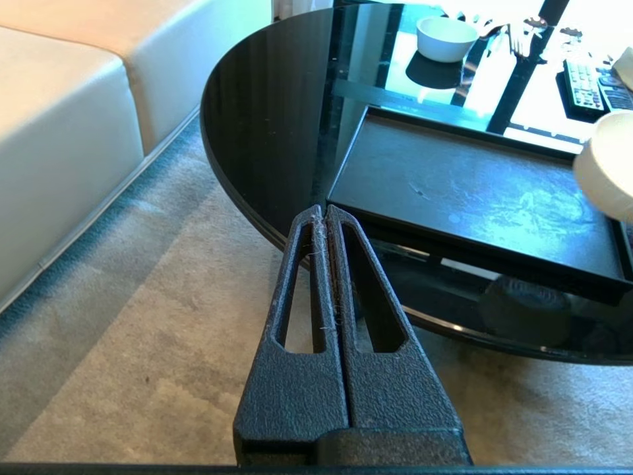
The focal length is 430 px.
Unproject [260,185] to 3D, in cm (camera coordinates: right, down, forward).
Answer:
(-7.3, -6.8, 55.8)

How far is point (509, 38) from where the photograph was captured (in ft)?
3.22

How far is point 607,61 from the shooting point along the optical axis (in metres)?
0.92

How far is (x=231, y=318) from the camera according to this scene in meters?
0.92

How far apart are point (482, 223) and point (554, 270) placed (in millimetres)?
95

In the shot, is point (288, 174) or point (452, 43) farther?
point (452, 43)

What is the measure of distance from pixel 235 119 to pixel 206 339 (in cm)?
46.3

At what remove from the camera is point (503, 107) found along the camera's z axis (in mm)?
769

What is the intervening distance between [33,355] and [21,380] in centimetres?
5.4

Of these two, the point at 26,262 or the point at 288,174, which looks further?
the point at 26,262

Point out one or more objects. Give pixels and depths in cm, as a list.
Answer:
- dish (630, 167): 41.9 cm
- black tray (458, 192): 58.3 cm

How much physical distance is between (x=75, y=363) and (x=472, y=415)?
0.77 m

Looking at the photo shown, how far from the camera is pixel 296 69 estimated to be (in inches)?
31.08

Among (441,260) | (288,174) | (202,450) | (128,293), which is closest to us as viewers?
(441,260)

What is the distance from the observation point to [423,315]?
0.44 metres

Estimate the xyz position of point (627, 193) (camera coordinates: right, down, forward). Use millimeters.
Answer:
(282, -40, 408)

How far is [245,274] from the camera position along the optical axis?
1.00 metres

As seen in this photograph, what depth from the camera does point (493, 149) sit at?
2.170ft
